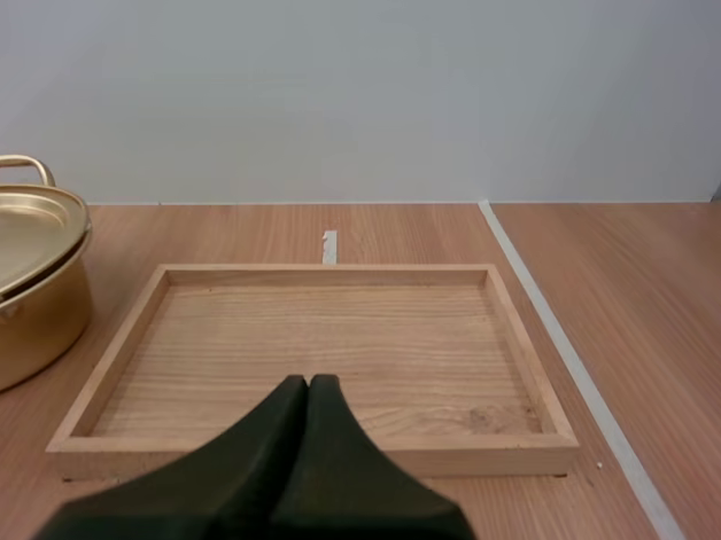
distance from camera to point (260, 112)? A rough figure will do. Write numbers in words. forty-two centimetres
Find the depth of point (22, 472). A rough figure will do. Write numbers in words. twenty-three centimetres
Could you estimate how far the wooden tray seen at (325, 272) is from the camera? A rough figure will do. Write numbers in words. thirty-four centimetres
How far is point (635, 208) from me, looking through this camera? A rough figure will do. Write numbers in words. forty-eight centimetres
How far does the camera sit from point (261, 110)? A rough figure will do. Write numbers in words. forty-two centimetres
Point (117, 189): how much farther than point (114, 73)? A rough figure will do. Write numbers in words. seven centimetres
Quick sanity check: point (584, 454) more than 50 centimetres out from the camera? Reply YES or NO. NO
